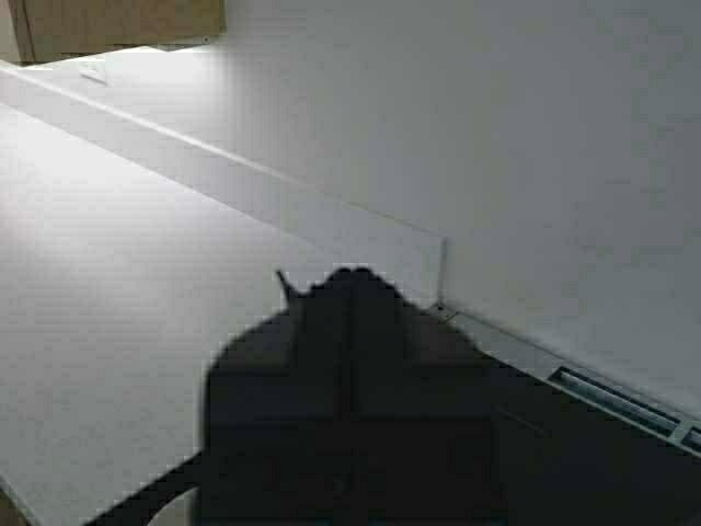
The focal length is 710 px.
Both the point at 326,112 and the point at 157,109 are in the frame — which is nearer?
the point at 326,112

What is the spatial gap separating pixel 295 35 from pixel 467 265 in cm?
40.9

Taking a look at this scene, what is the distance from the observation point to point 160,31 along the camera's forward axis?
3.318ft

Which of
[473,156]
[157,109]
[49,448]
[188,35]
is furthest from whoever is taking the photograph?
[157,109]

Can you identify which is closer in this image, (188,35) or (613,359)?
(613,359)

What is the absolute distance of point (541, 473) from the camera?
0.706m

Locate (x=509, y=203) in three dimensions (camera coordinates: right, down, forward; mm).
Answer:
(158, -51, 854)

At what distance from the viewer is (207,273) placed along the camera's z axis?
1.029 metres

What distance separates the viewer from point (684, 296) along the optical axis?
0.752 m

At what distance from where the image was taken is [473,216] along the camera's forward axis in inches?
35.27

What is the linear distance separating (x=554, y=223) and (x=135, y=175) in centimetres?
85.5

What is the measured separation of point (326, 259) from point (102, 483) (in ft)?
1.591

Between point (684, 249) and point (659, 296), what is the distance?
63 millimetres

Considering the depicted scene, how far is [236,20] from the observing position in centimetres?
107.1

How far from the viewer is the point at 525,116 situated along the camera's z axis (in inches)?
31.66

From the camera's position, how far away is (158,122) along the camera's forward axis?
1.300 m

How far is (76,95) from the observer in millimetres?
1476

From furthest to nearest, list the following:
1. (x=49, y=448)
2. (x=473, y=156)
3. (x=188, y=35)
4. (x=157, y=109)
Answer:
(x=157, y=109) > (x=188, y=35) > (x=473, y=156) > (x=49, y=448)

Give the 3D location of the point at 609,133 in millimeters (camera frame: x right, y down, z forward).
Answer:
(244, -119, 746)

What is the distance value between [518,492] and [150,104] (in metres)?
0.971

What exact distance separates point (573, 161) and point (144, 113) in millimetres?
868

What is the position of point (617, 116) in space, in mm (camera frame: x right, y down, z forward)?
(249, -135, 735)

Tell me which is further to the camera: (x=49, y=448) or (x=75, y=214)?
(x=75, y=214)
